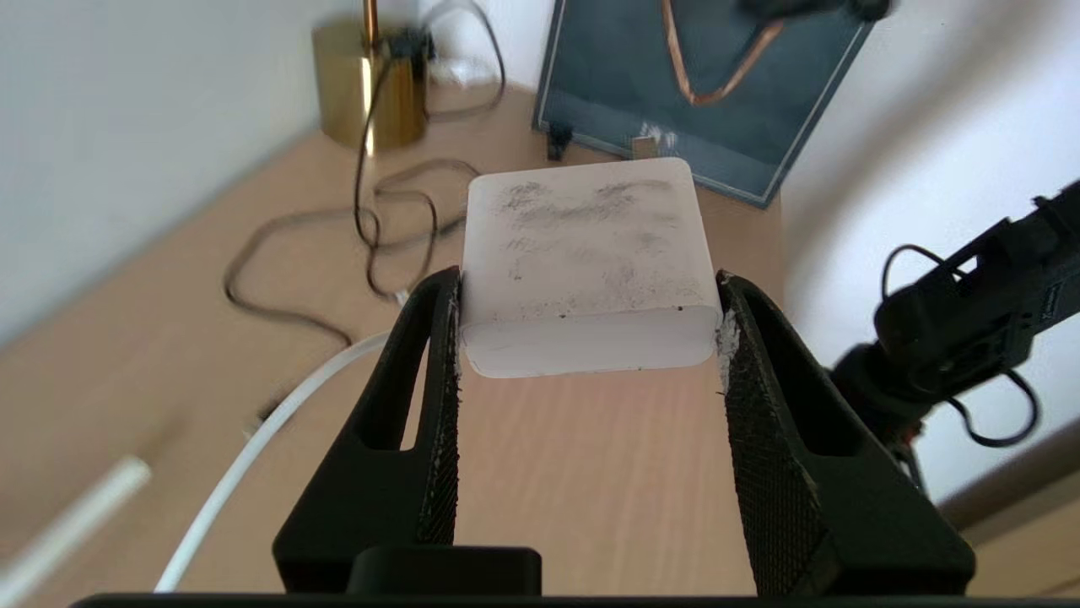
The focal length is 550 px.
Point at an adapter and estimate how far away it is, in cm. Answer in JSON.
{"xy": [585, 269], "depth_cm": 12.5}
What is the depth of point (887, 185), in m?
0.72
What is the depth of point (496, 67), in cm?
79.8
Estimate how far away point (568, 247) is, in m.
0.13
